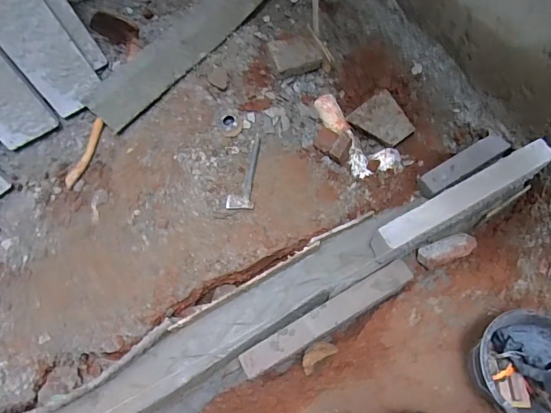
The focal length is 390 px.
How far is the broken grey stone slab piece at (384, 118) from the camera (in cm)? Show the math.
Endpoints: (363, 102), (396, 146)
True span ~ 20.4 cm
Span in the image = sqrt((396 - 363)**2 + (146 - 102)**2) = 55 px
Depth = focal length * true span / span in the image = 390 * 20.4 / 55 = 144.7 cm
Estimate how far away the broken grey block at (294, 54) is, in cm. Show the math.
Endpoints: (272, 61), (320, 50)
True span ~ 20.2 cm
Span in the image = sqrt((320 - 272)**2 + (61 - 50)**2) = 49 px
Depth = focal length * true span / span in the image = 390 * 20.2 / 49 = 160.8 cm
